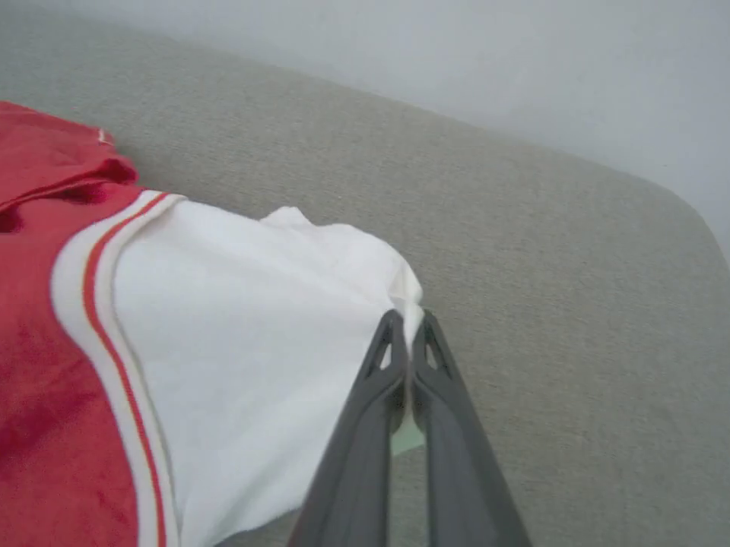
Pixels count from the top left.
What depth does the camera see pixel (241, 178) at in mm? around 260 millimetres
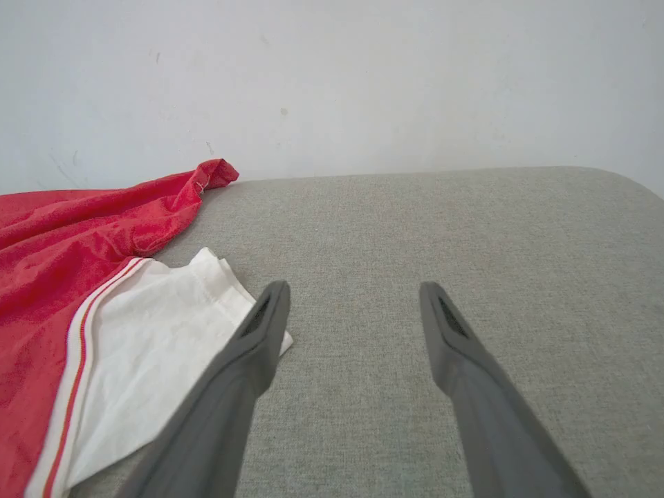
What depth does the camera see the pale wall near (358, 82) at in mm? around 467 millimetres
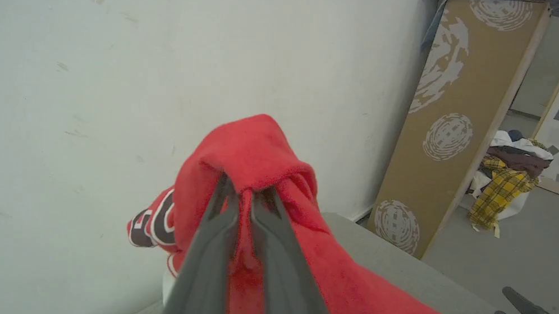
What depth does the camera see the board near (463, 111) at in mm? around 930 millimetres
